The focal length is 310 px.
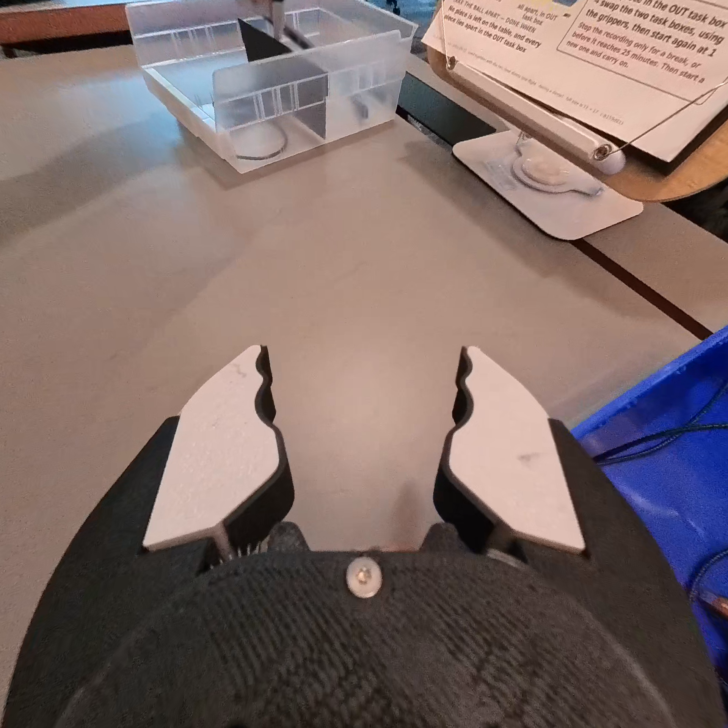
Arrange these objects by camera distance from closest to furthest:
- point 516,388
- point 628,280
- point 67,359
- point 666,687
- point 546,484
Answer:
point 666,687, point 546,484, point 516,388, point 67,359, point 628,280

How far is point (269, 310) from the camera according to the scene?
282 mm

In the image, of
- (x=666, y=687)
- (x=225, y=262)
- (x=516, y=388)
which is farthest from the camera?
(x=225, y=262)

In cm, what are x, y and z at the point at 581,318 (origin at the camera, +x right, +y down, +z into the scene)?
(21.4, -4.5, 30.0)

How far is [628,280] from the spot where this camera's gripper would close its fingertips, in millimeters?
351

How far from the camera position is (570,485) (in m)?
0.069

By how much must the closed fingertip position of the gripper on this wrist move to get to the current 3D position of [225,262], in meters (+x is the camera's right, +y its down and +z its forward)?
(-0.140, -0.094, 0.162)

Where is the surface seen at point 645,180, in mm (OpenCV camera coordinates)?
(230, -150, 250)

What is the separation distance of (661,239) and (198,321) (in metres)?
0.527

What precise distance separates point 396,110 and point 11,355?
0.592 meters

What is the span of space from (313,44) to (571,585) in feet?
2.173

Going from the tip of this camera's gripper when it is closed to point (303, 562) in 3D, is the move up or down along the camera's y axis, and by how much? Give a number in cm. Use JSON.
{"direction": "down", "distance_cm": 4.1}

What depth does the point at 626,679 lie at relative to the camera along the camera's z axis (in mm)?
41

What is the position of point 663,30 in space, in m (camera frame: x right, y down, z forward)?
(0.222, -0.247, 0.226)

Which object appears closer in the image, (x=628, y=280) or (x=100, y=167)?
(x=628, y=280)

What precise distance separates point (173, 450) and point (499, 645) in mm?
77

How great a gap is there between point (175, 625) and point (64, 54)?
2.832ft

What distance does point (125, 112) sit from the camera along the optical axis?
43.4cm

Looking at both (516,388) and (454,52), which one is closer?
(516,388)

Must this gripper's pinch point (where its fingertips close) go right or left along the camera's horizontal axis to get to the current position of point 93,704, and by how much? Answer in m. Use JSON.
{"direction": "left", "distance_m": 0.034}

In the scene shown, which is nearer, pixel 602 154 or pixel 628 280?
pixel 602 154

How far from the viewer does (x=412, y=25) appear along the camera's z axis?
1.265 feet

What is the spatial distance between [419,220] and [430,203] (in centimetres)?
3.8

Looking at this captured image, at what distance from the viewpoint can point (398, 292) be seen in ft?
0.993

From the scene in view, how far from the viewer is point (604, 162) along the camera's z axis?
256 mm

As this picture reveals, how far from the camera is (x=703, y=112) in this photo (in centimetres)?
21.9

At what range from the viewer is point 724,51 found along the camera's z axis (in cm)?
21.0
